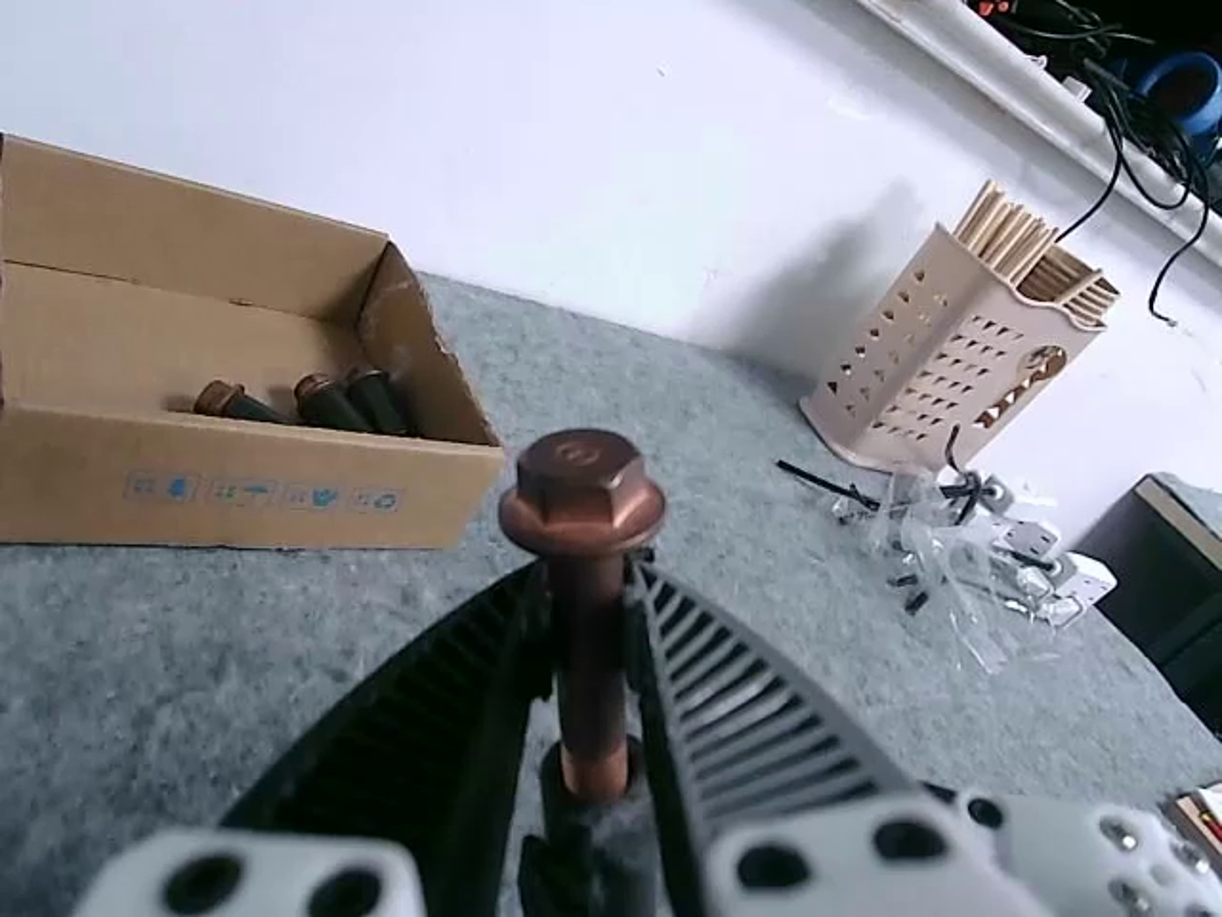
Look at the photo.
**The copper bolt or the pale slotted holder: which one is farther away from the camera?**
pale slotted holder

**Could you tell me how long the pale slotted holder is in the real world, in inches? Digits only.**
8.7

